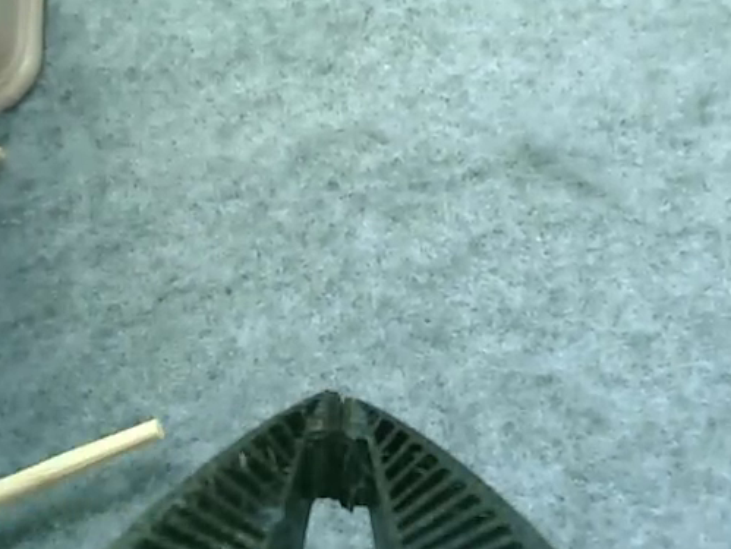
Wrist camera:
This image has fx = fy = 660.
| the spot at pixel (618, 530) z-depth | 14.1 centimetres. |
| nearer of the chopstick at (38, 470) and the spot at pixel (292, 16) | The chopstick at (38, 470). |
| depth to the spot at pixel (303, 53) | 19.5 centimetres. |
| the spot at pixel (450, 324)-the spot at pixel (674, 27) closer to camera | The spot at pixel (450, 324). |
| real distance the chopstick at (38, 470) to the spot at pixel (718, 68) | 20.3 centimetres. |
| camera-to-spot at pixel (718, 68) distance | 18.7 centimetres. |
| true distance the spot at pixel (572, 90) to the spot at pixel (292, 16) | 8.5 centimetres. |
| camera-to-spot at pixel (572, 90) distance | 18.6 centimetres. |
